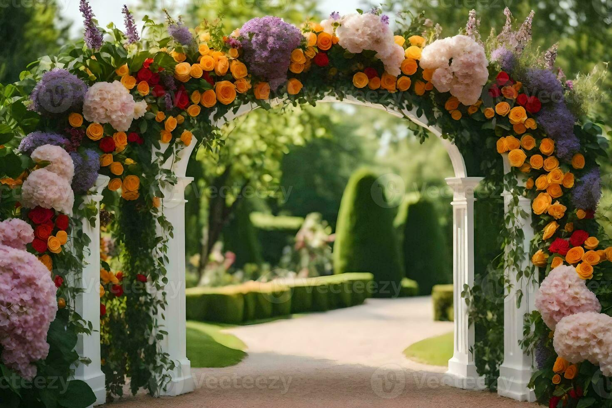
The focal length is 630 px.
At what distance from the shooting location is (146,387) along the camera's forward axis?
5430mm

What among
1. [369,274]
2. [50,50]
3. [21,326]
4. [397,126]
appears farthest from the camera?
[397,126]

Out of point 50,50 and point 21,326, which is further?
point 50,50

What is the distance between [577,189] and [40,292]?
4109 millimetres

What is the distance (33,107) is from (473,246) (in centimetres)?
396

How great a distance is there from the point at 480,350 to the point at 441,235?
29.4ft

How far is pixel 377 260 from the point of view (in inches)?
543

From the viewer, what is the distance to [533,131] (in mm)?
5410

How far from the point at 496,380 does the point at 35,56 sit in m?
8.82

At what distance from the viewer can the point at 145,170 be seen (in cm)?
512

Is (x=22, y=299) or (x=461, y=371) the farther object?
(x=461, y=371)

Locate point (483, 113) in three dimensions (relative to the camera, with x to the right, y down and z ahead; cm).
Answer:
(156, -80, 550)

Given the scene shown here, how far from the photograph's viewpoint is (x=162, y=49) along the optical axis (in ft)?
17.0

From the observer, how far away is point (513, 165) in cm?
541

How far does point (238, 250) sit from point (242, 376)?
7473mm

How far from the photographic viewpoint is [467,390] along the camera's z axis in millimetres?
5684

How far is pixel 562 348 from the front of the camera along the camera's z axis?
4578 mm

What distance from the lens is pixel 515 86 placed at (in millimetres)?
5457

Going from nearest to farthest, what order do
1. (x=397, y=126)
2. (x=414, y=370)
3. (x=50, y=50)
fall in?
(x=414, y=370) → (x=50, y=50) → (x=397, y=126)

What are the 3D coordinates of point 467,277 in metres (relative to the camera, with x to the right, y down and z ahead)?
(1.48, 0.67, 5.77)

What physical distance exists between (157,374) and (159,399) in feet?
0.69

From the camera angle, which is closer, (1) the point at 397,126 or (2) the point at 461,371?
(2) the point at 461,371

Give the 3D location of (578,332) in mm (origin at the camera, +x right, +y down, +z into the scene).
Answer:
(1934, 913, 4469)
